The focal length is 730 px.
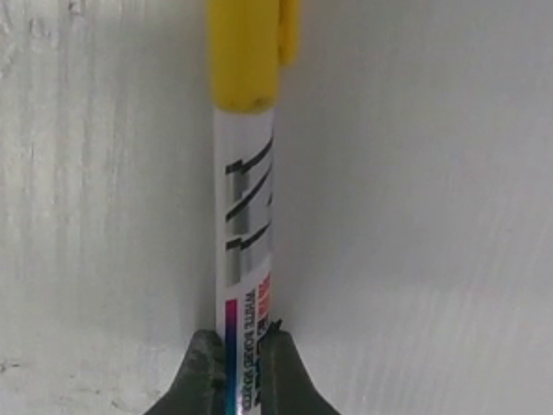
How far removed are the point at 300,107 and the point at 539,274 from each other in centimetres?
6.0

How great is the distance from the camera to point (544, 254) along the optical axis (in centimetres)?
14.3

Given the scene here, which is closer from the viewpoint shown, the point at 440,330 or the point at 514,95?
the point at 514,95

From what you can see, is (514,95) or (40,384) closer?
(514,95)

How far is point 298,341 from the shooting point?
0.149 meters

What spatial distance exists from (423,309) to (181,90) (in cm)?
6.5

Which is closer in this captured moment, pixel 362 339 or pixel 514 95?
pixel 514 95

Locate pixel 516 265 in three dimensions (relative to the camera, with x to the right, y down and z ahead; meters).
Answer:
(0.047, 0.011, 0.143)

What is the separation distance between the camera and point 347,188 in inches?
5.28

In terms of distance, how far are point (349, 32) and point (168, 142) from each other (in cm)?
3.6

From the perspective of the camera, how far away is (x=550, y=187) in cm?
13.6

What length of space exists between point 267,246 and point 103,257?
3.2 centimetres

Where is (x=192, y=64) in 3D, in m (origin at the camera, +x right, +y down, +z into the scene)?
(-0.014, -0.024, 0.122)

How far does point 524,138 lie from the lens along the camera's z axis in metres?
0.131

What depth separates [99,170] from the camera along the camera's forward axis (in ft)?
0.427

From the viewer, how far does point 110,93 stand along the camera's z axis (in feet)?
0.406

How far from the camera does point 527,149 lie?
0.132 metres

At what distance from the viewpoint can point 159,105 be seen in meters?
0.125

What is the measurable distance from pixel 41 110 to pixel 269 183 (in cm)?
4.1

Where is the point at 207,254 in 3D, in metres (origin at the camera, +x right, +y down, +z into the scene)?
(-0.013, 0.009, 0.139)
